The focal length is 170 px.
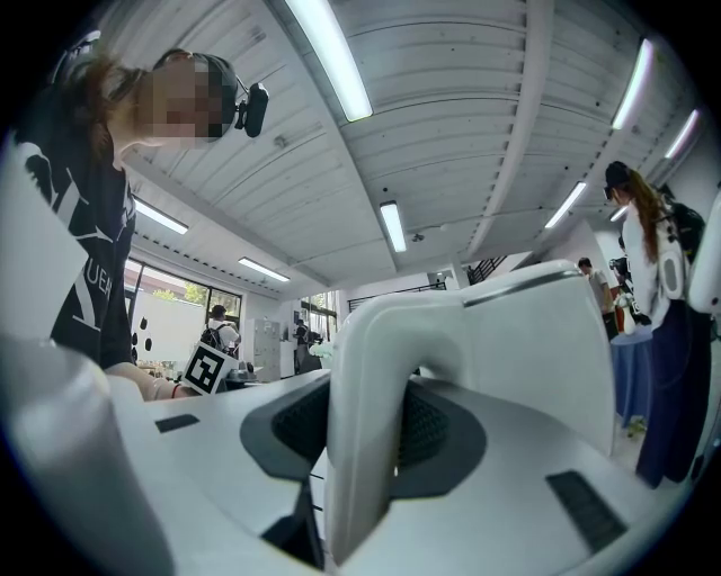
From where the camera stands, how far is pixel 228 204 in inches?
70.73

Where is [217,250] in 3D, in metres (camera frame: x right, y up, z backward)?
(-2.907, 0.740, -2.719)

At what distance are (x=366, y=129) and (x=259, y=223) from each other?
198.8 centimetres

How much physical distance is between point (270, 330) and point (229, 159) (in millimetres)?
4087

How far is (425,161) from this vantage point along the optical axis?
165.0 centimetres

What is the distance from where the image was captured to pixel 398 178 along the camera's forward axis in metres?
1.871

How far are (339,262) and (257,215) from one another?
2.019 meters

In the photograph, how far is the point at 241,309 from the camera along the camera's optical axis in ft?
13.663

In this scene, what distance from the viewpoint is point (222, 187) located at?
5.029ft

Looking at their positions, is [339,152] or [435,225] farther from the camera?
[435,225]

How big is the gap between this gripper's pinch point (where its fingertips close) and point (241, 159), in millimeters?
2249

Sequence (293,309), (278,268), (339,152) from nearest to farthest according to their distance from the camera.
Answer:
(339,152)
(278,268)
(293,309)

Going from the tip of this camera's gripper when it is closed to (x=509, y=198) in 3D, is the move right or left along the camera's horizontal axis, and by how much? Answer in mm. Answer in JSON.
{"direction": "right", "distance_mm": 2391}

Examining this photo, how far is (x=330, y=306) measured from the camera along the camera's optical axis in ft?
18.647

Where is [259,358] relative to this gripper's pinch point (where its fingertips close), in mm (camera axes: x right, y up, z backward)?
(-2683, -1773, -3670)

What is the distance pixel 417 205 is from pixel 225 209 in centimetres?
277.7

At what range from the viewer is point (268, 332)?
163.58 inches

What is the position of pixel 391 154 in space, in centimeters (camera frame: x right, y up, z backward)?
(29.6, 145.4, -156.5)

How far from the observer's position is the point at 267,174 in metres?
1.570

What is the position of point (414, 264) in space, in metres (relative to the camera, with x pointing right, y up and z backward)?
(1.241, 0.564, -4.127)

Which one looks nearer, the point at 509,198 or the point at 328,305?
the point at 509,198

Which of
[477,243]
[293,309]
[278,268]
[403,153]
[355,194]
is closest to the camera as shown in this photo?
[403,153]

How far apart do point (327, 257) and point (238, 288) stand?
113.13 inches

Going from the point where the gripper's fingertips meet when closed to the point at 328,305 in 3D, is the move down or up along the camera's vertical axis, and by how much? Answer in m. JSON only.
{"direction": "down", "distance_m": 0.554}

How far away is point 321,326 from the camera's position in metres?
5.315

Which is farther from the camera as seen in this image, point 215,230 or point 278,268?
point 278,268

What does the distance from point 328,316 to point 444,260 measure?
12.910ft
